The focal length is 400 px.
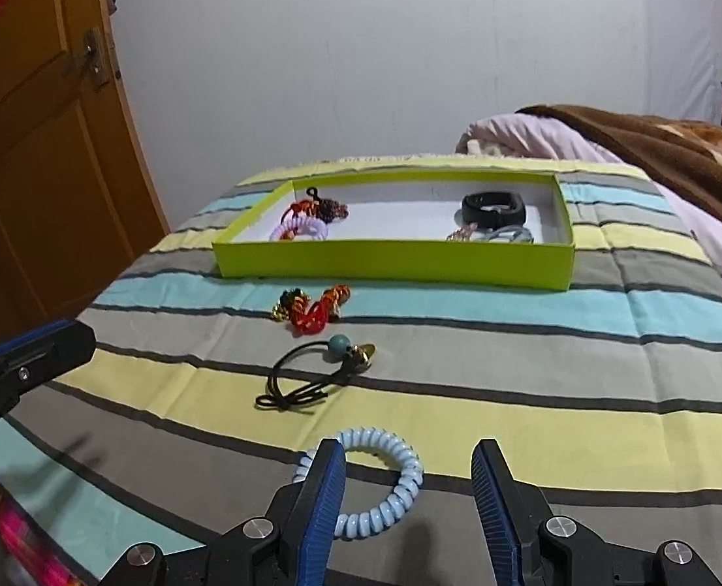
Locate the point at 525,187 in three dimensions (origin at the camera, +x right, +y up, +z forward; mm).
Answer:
(153, 105, 353)

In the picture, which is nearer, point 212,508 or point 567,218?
point 212,508

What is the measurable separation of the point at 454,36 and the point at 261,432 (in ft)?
4.812

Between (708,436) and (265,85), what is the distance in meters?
1.435

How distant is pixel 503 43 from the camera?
1.226 metres

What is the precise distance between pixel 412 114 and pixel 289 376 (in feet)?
4.411

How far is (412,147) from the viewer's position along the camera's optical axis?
55.89 inches

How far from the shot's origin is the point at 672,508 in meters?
0.109

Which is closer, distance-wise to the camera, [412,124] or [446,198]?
[446,198]

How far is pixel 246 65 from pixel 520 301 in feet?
4.324

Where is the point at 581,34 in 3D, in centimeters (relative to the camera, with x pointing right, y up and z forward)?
(83.4, 110.0, 120.7)

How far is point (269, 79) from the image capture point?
47.82 inches

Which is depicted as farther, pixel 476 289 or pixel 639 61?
pixel 639 61

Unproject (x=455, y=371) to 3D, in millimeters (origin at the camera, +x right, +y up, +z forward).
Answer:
(49, -40, 202)

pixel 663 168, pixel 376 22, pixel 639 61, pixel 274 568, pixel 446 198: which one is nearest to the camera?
pixel 274 568

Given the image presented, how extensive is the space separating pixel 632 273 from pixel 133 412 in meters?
0.351

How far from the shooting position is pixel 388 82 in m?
1.279

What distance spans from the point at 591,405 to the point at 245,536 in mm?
166

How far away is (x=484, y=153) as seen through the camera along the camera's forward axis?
2.466 feet

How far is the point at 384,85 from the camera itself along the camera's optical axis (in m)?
1.281

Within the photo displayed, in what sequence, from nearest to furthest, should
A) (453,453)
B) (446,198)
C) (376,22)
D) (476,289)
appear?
1. (453,453)
2. (476,289)
3. (446,198)
4. (376,22)

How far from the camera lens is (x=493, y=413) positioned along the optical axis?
175 millimetres

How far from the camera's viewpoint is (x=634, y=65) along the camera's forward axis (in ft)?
4.190
